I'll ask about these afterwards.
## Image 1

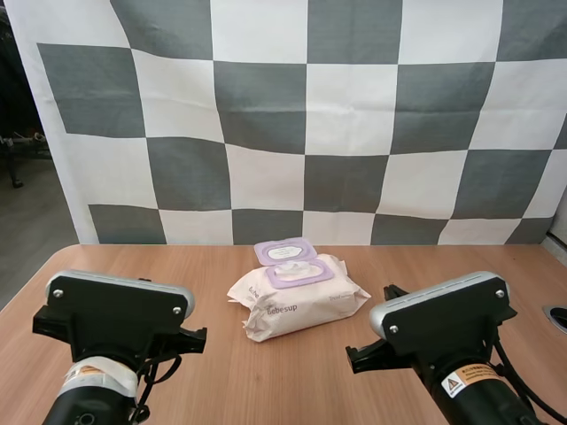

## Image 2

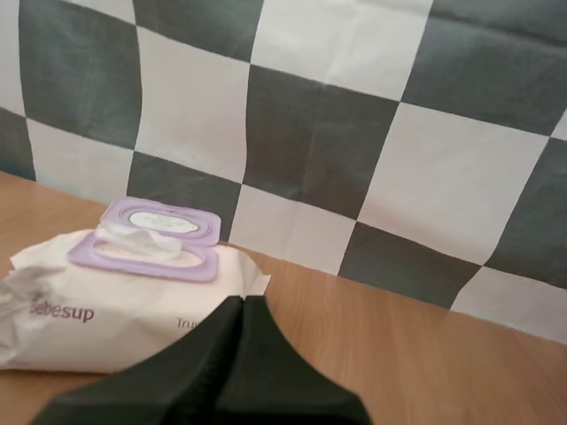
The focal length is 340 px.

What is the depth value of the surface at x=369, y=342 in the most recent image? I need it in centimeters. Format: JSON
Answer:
{"answer_cm": 36.3}
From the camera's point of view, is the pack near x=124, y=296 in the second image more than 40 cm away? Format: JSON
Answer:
{"answer": false}
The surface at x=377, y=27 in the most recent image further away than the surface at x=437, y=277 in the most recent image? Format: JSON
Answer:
{"answer": false}
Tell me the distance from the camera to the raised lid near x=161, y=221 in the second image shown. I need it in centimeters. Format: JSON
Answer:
{"answer_cm": 35.0}
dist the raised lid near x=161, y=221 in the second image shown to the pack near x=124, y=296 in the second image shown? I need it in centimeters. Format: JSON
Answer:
{"answer_cm": 12.4}
